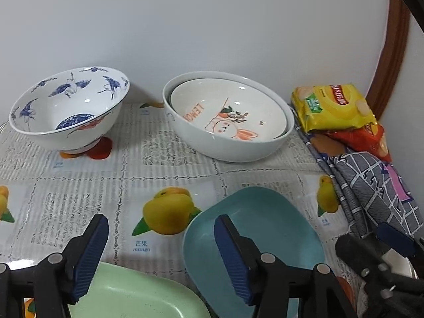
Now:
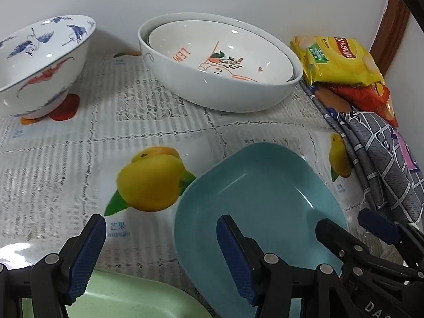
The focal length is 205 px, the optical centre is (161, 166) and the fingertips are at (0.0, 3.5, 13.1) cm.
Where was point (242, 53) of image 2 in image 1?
[247, 107]
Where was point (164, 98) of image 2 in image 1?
[181, 148]
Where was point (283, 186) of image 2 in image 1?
[271, 220]
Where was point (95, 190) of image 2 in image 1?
[125, 217]
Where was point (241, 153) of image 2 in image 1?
[238, 193]
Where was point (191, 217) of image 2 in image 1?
[197, 239]
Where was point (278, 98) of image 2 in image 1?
[273, 149]
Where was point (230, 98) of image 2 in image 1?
[232, 152]
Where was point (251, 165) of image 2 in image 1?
[246, 203]
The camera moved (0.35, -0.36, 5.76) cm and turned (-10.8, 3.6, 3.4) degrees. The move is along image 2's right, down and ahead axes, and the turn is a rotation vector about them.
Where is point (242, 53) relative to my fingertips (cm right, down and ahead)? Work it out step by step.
Match in image 1: (247, 107)
Lens distortion: too large to triangulate
Depth by eye ~ 25.0 cm
Right of the camera ~ 11.9 cm
Down from the camera ~ -16.6 cm
Offset = (right, down, depth) - fingertips = (11.9, -16.6, 25.0) - (0.0, 3.5, 13.1) = (11.9, -20.1, 11.9) cm
Between the fingers? no
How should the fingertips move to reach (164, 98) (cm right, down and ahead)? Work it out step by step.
Match in image 1: (181, 148)
Lens distortion: small
Without the rotation = (181, 148) rotated by (10.8, -3.6, -3.4) degrees = (166, 107)
Shift in y = 107 - 98 = 9 px, too small to triangulate
Depth by eye ~ 22.6 cm
Right of the camera ~ 0.4 cm
Down from the camera ~ -7.8 cm
Offset = (right, down, depth) - fingertips = (0.4, -7.8, 22.6) - (0.0, 3.5, 13.1) = (0.4, -11.3, 9.5) cm
Between the fingers? no
